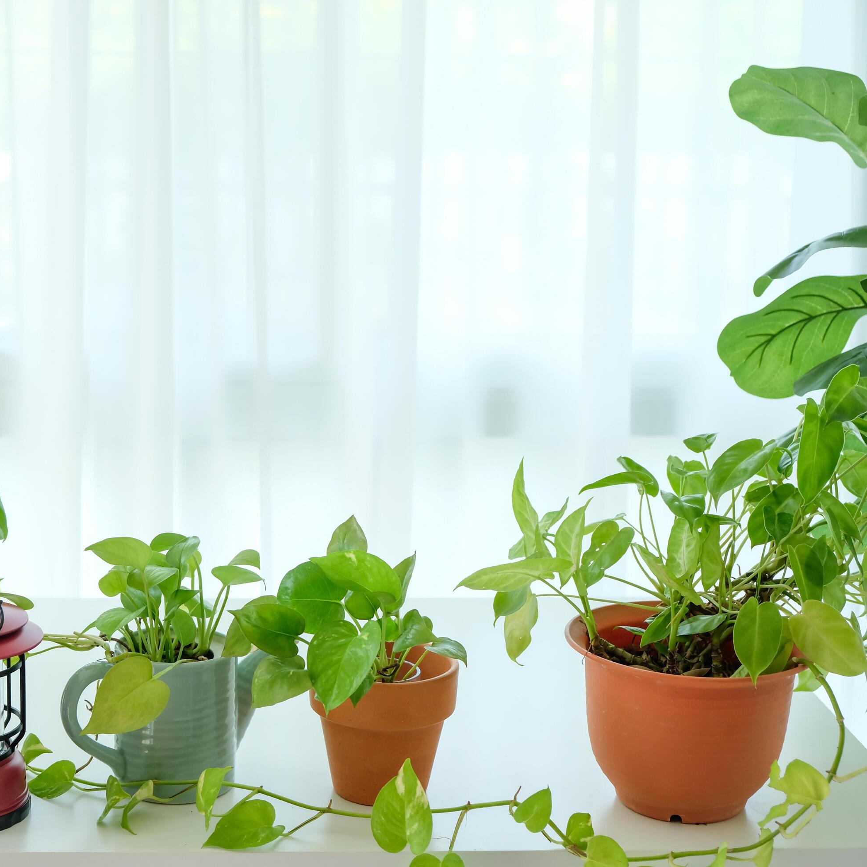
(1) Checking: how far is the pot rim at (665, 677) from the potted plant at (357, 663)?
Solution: Roughly 0.231 meters.
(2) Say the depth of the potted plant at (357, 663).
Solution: Roughly 1.086 meters.
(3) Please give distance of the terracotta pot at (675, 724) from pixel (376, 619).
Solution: Roughly 0.226 meters.
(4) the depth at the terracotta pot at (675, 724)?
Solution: Roughly 1.145 meters.
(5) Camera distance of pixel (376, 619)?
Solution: Roughly 1.159 meters.
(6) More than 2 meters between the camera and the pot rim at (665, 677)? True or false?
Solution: False.
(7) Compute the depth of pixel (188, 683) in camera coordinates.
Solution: Roughly 1.182 meters.
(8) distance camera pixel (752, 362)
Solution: Roughly 1.306 meters.
